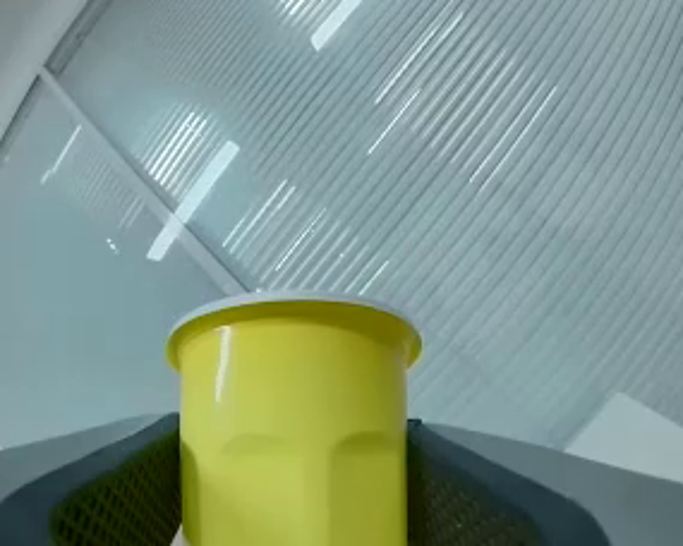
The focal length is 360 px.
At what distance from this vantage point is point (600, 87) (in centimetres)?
49.8

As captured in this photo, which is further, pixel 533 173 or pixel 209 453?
pixel 533 173

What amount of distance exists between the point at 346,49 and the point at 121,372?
31.55 inches

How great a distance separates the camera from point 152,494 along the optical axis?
0.070 m

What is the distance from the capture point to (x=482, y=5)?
539 millimetres

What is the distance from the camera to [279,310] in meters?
0.077

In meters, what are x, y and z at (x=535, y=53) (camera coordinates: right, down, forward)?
(0.339, -0.361, 0.521)

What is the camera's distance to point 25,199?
80.4 cm

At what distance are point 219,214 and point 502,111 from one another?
0.524 meters

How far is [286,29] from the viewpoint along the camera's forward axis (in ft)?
2.048

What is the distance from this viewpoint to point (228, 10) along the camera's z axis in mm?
658

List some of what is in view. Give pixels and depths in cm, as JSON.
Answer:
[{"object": "yellow cup", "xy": [291, 504], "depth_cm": 6.3}]

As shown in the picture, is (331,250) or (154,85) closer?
(331,250)

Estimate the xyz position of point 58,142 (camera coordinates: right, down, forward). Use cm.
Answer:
(-77.2, -35.0, 77.6)

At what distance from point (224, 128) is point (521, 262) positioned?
22.81 inches

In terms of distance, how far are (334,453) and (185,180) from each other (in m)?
0.703

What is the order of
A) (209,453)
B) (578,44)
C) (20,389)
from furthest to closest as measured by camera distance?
1. (20,389)
2. (578,44)
3. (209,453)

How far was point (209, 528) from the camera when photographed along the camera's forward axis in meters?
0.066
